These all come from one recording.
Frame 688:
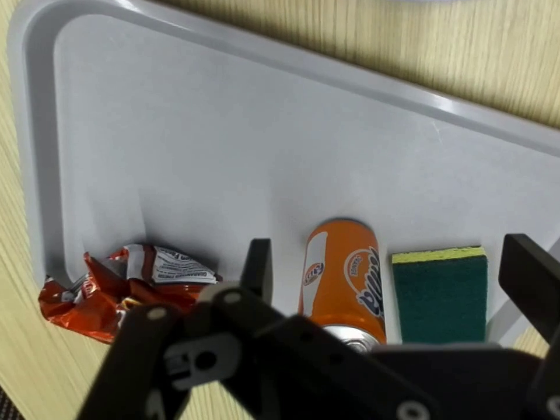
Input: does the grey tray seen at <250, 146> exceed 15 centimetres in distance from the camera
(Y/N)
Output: Y
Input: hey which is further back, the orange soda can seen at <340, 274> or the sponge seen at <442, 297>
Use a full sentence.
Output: Measured from the camera, the farther of the orange soda can seen at <340, 274> and the sponge seen at <442, 297> is the sponge.
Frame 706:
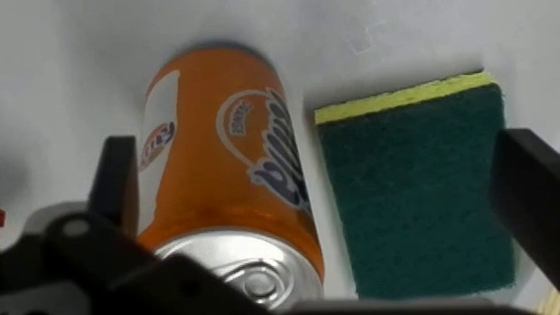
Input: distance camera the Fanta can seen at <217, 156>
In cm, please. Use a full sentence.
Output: The picture puts the Fanta can seen at <217, 156> at a depth of 19.3 centimetres.
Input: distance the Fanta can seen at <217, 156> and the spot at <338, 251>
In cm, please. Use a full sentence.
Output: The distance of the Fanta can seen at <217, 156> from the spot at <338, 251> is about 13.9 centimetres.
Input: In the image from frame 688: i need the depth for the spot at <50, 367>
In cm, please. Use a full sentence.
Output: The picture puts the spot at <50, 367> at a depth of 47.0 centimetres.
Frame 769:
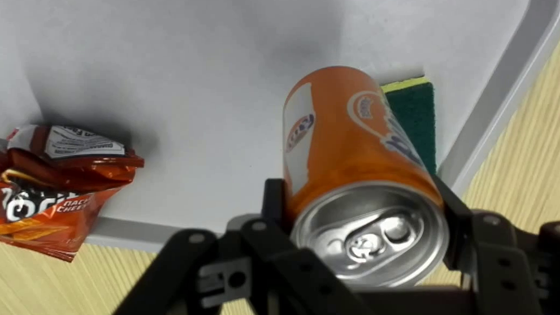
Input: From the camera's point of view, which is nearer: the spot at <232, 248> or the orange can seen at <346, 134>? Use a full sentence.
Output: Between the orange can seen at <346, 134> and the spot at <232, 248>, the nearer to the camera turns out to be the spot at <232, 248>.
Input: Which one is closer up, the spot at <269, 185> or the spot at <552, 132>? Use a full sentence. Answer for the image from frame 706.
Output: For the spot at <269, 185> versus the spot at <552, 132>, closer to the camera is the spot at <269, 185>.
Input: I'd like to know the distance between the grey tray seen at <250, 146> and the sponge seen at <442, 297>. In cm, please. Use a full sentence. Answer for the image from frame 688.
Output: A straight line from the grey tray seen at <250, 146> to the sponge seen at <442, 297> would be 19.0 centimetres long.
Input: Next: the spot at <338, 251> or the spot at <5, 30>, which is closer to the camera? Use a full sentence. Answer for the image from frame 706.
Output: Between the spot at <338, 251> and the spot at <5, 30>, the one more in the foreground is the spot at <5, 30>.
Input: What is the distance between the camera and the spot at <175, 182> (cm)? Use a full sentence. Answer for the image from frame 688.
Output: The spot at <175, 182> lies at roughly 31.8 centimetres from the camera.
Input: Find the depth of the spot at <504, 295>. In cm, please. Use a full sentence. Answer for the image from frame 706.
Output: The z-distance from the camera to the spot at <504, 295> is 33.2 centimetres.
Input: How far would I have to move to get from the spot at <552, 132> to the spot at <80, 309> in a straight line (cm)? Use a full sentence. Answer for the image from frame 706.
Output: The direct distance between the spot at <552, 132> and the spot at <80, 309> works out to 23.2 centimetres.
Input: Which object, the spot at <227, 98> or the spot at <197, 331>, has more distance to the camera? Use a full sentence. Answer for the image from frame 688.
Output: From the camera's viewpoint, the farther of the spot at <227, 98> and the spot at <197, 331> is the spot at <227, 98>.
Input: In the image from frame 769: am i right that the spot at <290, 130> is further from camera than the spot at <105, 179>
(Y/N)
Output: N
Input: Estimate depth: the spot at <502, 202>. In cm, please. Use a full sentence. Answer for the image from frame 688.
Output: The range from the camera to the spot at <502, 202> is 29.3 centimetres.
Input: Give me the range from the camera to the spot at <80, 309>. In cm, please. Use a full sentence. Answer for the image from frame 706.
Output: Measured from the camera, the spot at <80, 309> is 11.3 centimetres away.
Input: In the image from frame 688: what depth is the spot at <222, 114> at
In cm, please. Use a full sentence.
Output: The camera depth at the spot at <222, 114> is 28.4 centimetres.
